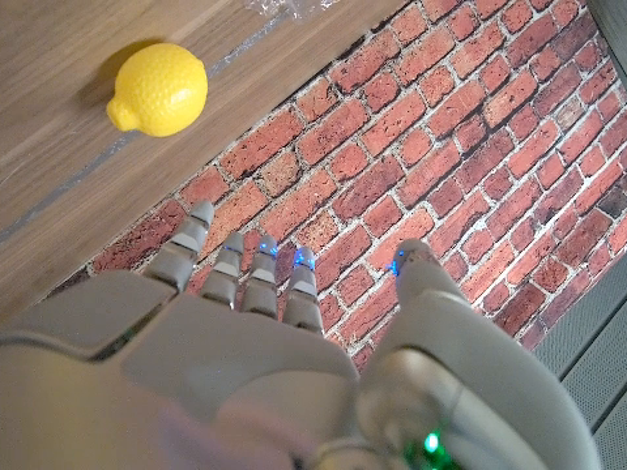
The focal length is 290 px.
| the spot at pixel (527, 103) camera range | 800 mm. |
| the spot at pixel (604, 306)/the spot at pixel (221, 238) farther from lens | The spot at pixel (604, 306). |
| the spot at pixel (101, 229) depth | 435 mm. |
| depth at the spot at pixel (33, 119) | 196 mm. |
